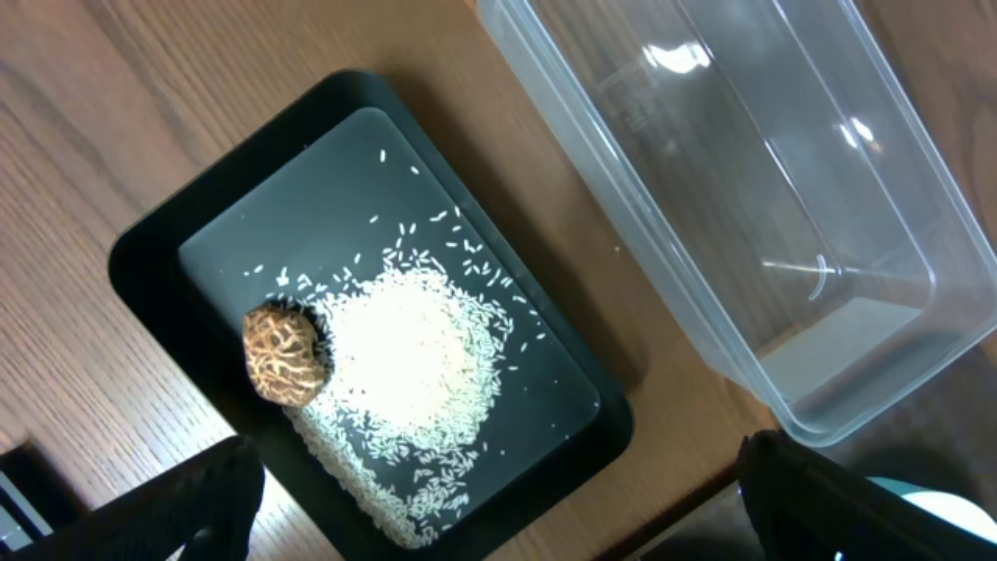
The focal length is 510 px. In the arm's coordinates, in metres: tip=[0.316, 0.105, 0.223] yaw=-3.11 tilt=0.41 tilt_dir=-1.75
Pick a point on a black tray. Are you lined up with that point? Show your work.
Black tray: pixel (223, 228)
Where the gripper would land: (466, 314)
Gap right in the image ≈ -0.150 m
Gap up in the image ≈ 0.053 m
Image right, in the arm's axes = (cos(yaw), sin(yaw)) = (cos(-3.11), sin(-3.11)) = (-1.000, -0.032)
Image up, in the arm's axes = (-sin(yaw), cos(yaw)) = (0.032, -1.000)
Move = gap right × image right + gap up × image up = -0.150 × (-1.000, -0.032) + 0.053 × (0.032, -1.000) = (0.152, -0.048) m
Target = tip + move = (0.316, 0.105) + (0.152, -0.048) = (0.468, 0.057) m
Length of the move = √(0.152² + (-0.048)²) = 0.159 m
Lined up (within 0.02 m)? 0.159 ≥ 0.02, so no
